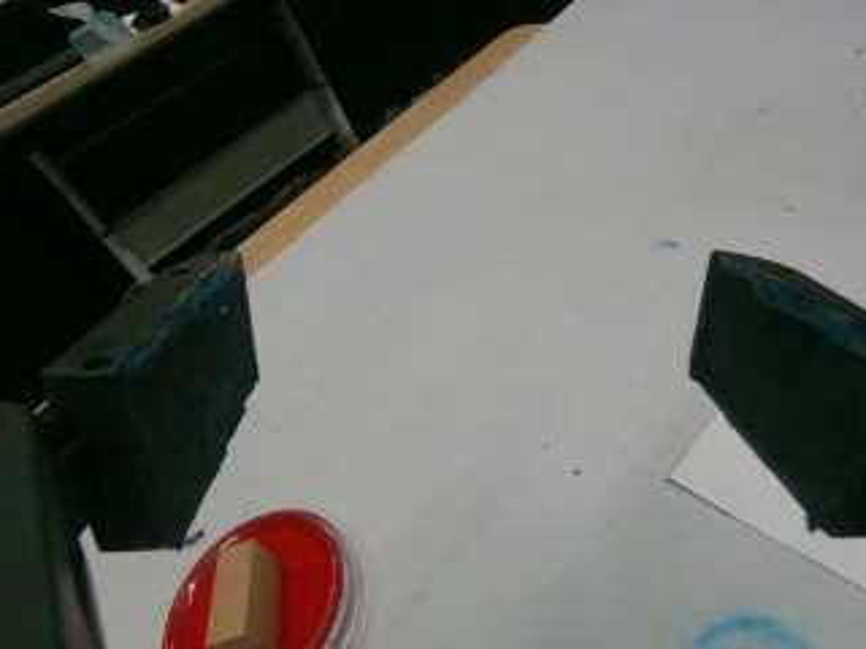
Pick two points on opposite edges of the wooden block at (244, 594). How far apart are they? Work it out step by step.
Physical size: about 2.4 cm
Opposite edges: (212, 594), (280, 594)
Size in the image = 280 - 212 = 68 px
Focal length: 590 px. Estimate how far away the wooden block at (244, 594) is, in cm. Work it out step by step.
Depth = focal length * physical size / size in the image = 590 * 2.4 / 68 = 20.8 cm
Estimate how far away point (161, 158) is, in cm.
154.5
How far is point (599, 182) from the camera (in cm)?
36.5
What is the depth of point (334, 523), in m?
0.256
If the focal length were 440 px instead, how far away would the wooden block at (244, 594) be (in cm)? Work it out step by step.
Depth = focal length * physical size / size in the image = 440 * 2.4 / 68 = 15.5 cm
